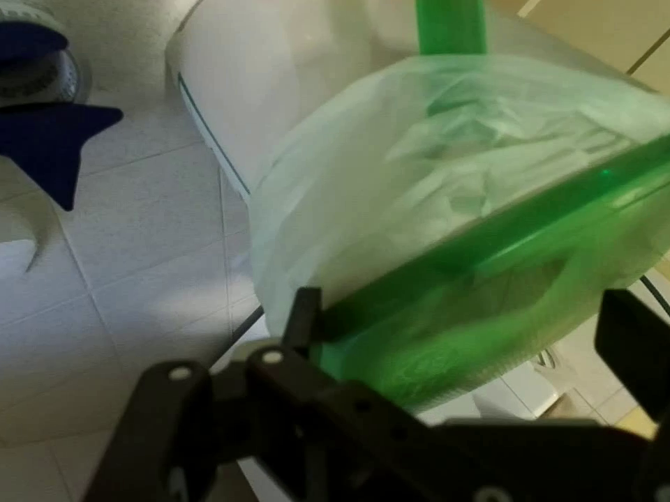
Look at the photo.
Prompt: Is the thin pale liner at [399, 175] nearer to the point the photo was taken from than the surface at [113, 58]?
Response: Yes.

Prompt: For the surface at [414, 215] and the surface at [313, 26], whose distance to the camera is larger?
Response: The surface at [313, 26].

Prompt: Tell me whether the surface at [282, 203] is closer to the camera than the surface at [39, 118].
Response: Yes.

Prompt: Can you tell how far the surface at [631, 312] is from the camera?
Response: 137 mm.

